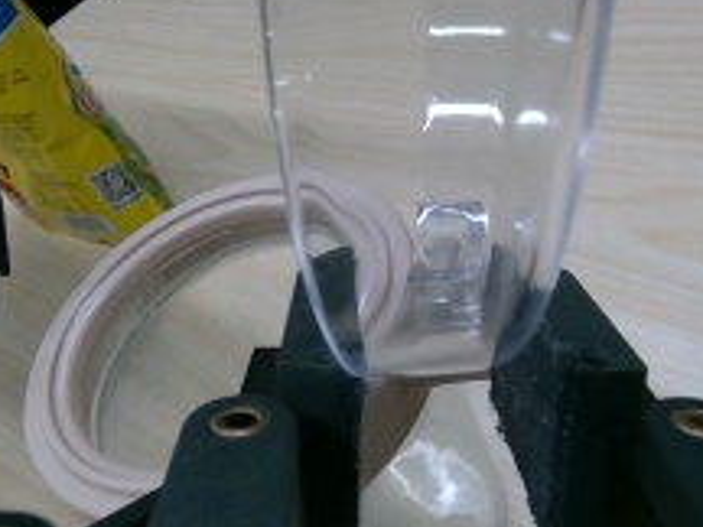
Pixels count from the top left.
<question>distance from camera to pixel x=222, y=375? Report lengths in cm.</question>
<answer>25.0 cm</answer>
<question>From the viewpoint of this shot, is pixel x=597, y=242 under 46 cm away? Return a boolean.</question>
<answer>true</answer>
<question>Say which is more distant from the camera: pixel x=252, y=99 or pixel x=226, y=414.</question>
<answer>pixel x=252, y=99</answer>
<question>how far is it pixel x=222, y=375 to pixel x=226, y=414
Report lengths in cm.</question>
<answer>18.3 cm</answer>
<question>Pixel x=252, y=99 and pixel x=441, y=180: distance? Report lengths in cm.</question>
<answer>32.0 cm</answer>
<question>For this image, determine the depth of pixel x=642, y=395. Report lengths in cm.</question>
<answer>7.4 cm</answer>
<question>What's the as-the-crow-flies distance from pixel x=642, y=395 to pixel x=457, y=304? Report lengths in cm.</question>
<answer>2.2 cm</answer>
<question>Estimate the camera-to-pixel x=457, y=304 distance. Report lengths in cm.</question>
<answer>7.6 cm</answer>
